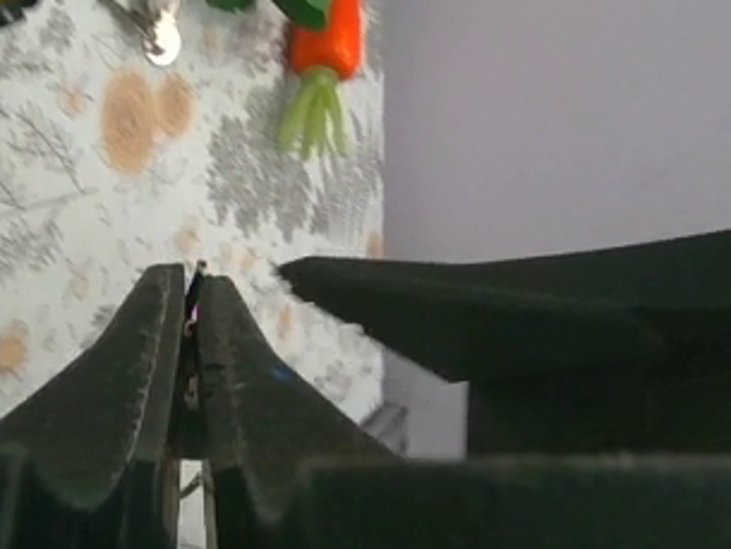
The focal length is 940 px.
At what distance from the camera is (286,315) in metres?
0.588

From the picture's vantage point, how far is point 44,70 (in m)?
0.341

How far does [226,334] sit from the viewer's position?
0.113 meters

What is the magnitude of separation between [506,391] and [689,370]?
46mm

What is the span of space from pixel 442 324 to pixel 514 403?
39 mm

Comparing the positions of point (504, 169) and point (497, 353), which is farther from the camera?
point (504, 169)

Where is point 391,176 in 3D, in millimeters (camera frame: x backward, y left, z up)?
(-785, -20, 81)

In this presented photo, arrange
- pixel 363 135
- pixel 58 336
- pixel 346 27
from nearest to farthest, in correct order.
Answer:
pixel 58 336, pixel 346 27, pixel 363 135

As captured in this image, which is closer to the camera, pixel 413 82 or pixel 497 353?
pixel 497 353

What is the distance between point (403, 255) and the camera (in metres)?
0.795

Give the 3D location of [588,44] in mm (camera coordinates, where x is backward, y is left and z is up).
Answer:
(-728, -165, 173)

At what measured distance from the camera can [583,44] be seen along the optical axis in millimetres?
729

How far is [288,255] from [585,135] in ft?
0.915

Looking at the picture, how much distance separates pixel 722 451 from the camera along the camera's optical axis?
23.1 cm

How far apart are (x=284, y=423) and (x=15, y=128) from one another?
0.277m

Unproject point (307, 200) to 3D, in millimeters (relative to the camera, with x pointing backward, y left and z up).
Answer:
(-610, 38, 48)

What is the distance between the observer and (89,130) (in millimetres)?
374

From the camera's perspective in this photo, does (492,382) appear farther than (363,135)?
No

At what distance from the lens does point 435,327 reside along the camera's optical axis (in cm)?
23.8

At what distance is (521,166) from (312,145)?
9.81 inches

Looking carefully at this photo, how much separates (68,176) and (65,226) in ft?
0.067

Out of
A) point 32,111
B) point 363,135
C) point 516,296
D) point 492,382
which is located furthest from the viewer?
point 363,135

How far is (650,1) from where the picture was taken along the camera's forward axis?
0.711m
